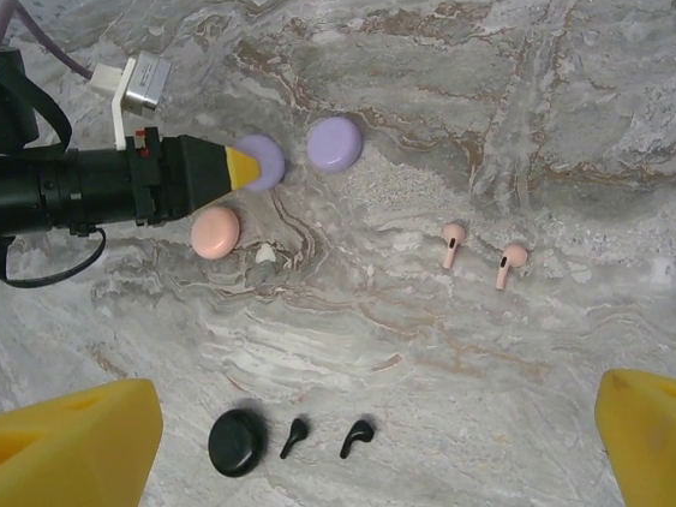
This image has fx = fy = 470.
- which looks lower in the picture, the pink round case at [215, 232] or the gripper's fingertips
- the gripper's fingertips
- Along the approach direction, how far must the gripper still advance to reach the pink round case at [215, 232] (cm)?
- 30.9cm
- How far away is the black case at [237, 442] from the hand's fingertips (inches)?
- 12.4in
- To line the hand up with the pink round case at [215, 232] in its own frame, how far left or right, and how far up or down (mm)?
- 142mm to the left, 119mm down
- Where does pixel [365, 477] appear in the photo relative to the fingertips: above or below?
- below
